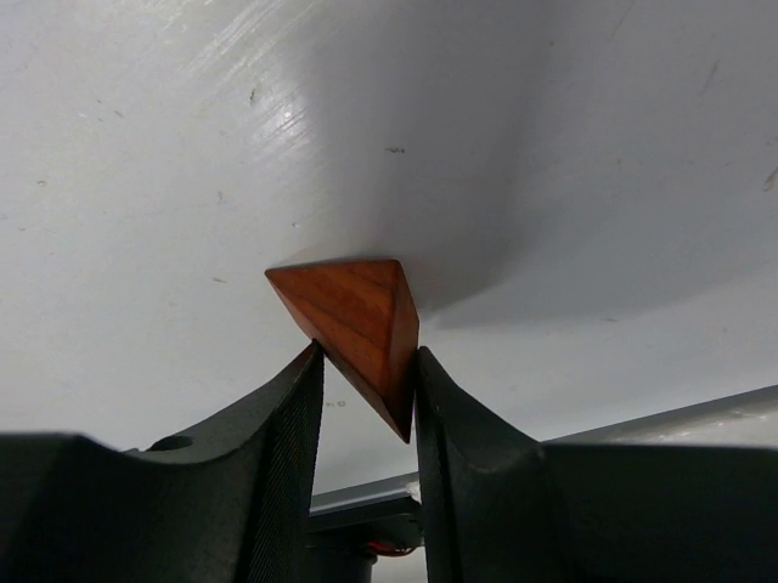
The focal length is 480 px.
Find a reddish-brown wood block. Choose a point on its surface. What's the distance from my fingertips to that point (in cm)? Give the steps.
Where the fingertips would meet: pixel (368, 351), depth ≈ 14.9 cm
Reddish-brown wood block: pixel (350, 313), depth ≈ 13.9 cm
Forward = object depth − fingertip depth = 13.9 − 14.9 = -1.0 cm
Right of the fingertips ≈ -0.5 cm
Down from the fingertips ≈ -1.2 cm
Distance = √(forward² + right² + down²) = √((-1.0)² + (-0.5)² + (-1.2)²) = 1.6 cm
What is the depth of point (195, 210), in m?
0.126
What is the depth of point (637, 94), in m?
0.097
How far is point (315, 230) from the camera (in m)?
0.130
